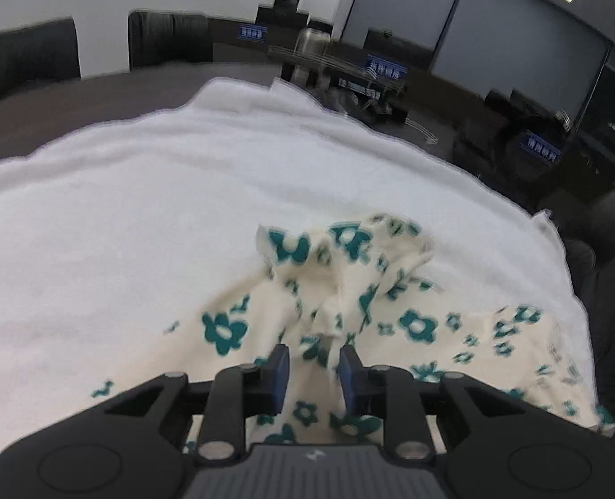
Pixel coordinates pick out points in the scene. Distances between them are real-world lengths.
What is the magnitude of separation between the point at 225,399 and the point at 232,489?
3.4 centimetres

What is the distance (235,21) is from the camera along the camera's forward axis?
2256mm

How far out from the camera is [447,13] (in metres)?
2.821

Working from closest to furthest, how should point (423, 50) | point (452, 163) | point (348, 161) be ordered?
point (348, 161), point (452, 163), point (423, 50)

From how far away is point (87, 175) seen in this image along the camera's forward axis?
0.845ft

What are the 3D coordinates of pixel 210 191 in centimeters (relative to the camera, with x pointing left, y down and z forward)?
(8.6, -5.2, 28.5)

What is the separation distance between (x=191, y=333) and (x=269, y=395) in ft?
0.264

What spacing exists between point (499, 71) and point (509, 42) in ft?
1.329

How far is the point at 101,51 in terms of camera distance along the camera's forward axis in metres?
1.690

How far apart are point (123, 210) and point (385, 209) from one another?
254 millimetres

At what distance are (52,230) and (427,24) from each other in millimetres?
4123

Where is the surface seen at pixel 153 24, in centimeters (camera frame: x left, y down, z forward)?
(64.8, -95.0, 104.1)

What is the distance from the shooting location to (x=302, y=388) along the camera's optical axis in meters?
0.145

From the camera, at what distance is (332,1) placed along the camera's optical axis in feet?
10.395

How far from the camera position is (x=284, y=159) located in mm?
382

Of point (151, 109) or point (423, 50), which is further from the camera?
point (423, 50)

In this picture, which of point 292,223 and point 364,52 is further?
point 364,52

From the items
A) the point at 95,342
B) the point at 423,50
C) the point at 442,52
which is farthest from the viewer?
the point at 442,52

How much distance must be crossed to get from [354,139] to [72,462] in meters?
0.518

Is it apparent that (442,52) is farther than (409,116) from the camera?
Yes

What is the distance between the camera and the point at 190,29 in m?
1.224

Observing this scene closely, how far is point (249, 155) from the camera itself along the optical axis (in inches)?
14.36

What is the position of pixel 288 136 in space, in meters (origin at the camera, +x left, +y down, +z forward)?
(0.027, -0.161, 0.454)
